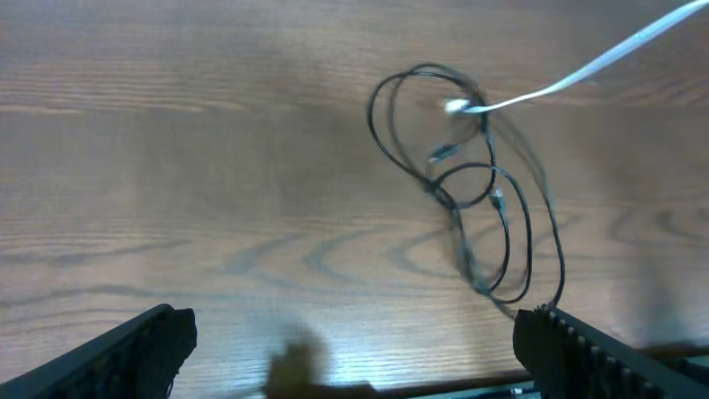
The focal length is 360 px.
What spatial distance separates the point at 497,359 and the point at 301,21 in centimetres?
56.4

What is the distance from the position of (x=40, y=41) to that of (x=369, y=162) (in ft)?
1.607

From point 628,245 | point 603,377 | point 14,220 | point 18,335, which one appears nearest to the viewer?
point 603,377

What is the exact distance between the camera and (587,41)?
2.048ft

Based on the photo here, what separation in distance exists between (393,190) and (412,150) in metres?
0.069

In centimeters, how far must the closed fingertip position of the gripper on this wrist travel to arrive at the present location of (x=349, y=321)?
37.8

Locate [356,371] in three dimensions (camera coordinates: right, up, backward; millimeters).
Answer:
(-1, -211, -440)

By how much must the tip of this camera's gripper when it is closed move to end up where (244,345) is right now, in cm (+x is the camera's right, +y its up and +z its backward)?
(-13.5, -14.1, -33.6)

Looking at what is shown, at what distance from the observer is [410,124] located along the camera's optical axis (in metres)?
0.537

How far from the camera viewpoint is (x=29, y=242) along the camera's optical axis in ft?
1.413

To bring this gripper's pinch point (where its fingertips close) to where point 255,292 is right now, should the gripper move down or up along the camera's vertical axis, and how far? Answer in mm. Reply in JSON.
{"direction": "down", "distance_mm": 81}

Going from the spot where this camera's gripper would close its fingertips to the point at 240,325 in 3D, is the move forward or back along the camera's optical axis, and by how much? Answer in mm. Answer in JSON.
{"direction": "forward", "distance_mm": 341}

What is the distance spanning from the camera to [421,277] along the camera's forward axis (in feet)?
1.573

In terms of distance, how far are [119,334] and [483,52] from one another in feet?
2.088

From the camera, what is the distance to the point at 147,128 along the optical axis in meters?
0.485

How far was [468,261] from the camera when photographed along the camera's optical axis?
1.619 feet

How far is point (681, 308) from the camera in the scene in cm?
51.4

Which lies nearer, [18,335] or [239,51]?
[18,335]

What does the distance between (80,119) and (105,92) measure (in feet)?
0.160

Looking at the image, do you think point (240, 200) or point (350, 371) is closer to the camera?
point (350, 371)

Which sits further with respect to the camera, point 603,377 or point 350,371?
point 350,371

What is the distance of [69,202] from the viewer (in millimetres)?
448

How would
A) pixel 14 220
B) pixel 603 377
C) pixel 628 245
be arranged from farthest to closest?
pixel 628 245
pixel 14 220
pixel 603 377

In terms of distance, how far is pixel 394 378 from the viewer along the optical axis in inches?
17.45

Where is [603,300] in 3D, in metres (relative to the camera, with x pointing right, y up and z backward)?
(0.347, -0.143, -0.503)

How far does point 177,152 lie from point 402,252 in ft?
1.085

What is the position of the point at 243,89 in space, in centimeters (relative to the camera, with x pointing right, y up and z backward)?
(-16.5, 15.9, -51.8)
